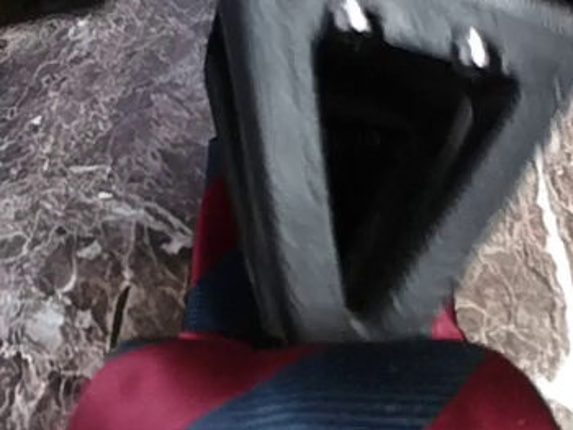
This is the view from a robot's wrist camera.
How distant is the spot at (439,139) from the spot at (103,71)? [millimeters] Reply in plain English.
The distance of the spot at (103,71) from the spot at (439,139) is about 143 mm.
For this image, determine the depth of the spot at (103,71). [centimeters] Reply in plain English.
The camera is separated from the spot at (103,71) by 19.2 cm.
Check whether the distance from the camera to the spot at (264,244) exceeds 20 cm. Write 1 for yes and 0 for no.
0
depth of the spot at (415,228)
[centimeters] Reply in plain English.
The range from the camera to the spot at (415,228) is 8.6 cm.
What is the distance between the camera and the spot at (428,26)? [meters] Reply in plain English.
The spot at (428,26) is at a depth of 0.078 m.
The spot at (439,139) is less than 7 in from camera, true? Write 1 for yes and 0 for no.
1
